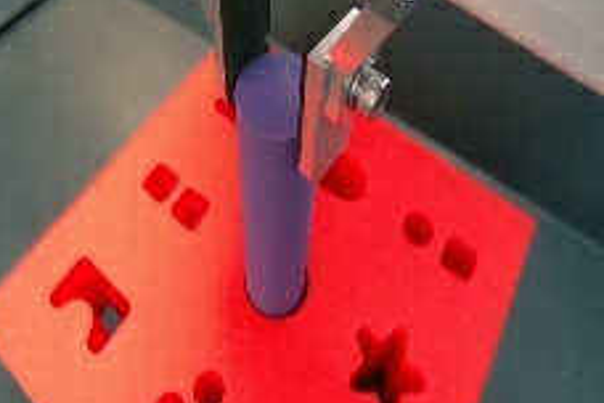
- width across the purple rod at (276, 202): 0.027 m.
- farther from viewpoint the red block at (131, 327) vs the purple rod at (276, 202): The red block.
